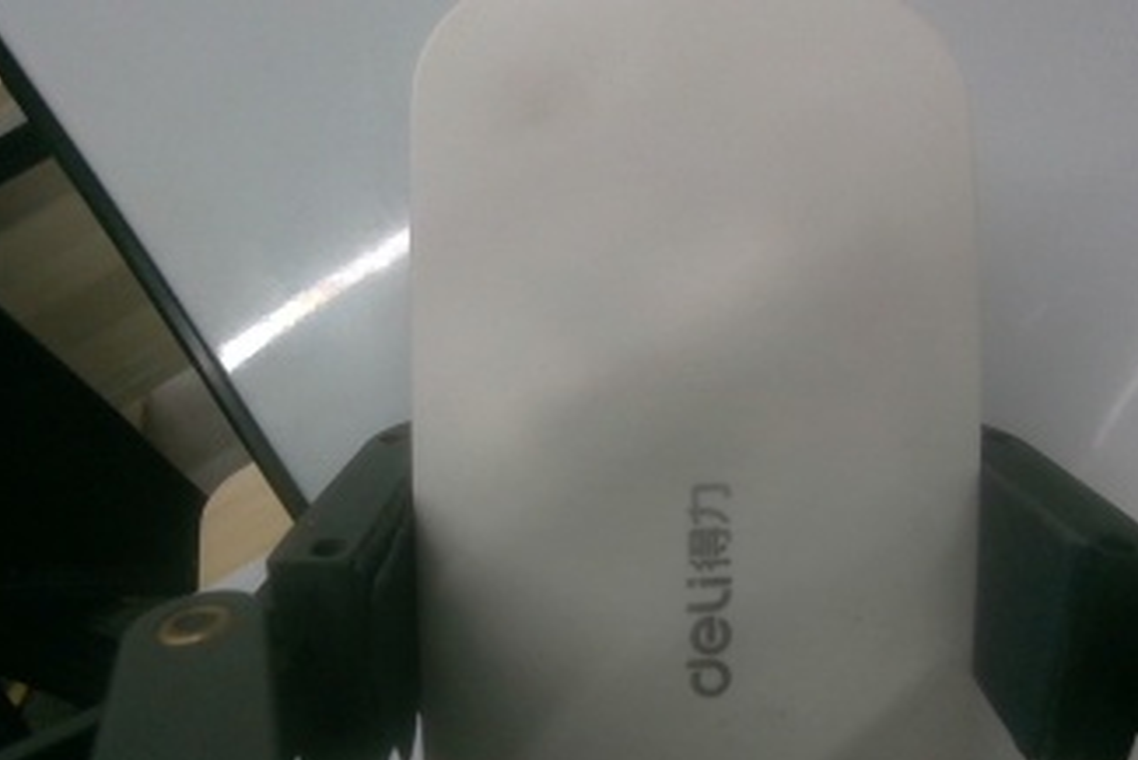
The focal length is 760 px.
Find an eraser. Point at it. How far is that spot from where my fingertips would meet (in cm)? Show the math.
Where the fingertips would meet: at (678, 471), depth ≈ 11.4 cm
Eraser: at (695, 422), depth ≈ 8.5 cm
Ahead = object depth - fingertip depth = 8.5 - 11.4 = -2.9 cm
Right of the fingertips ≈ 0.0 cm
Down from the fingertips ≈ -0.7 cm
Straight-line distance = √(ahead² + right² + down²) = √((-2.9)² + 0.0² + (-0.7)²) = 3.0 cm
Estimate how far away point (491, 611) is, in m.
0.085
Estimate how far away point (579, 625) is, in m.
0.085
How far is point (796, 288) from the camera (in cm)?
8.6
